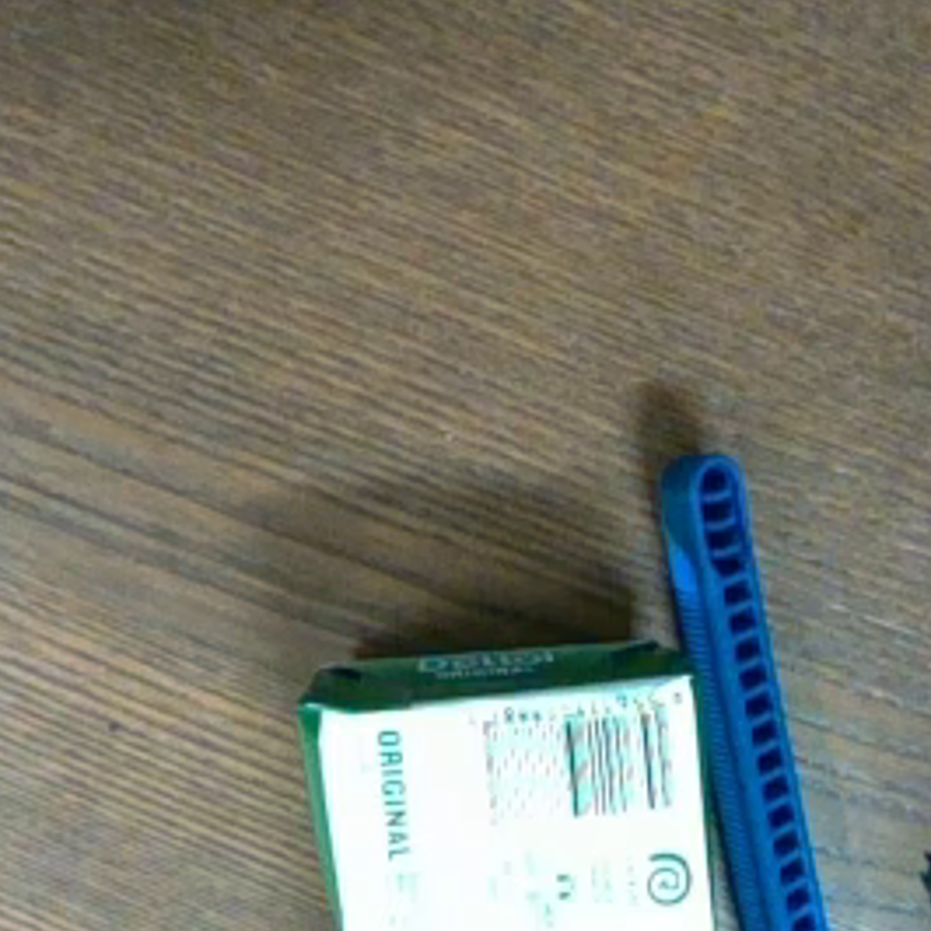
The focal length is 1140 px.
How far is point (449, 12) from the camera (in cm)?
18.2
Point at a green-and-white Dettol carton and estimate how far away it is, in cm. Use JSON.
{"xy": [509, 799], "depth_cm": 15.5}
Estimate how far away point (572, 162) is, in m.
0.183
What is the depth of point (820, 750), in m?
0.184
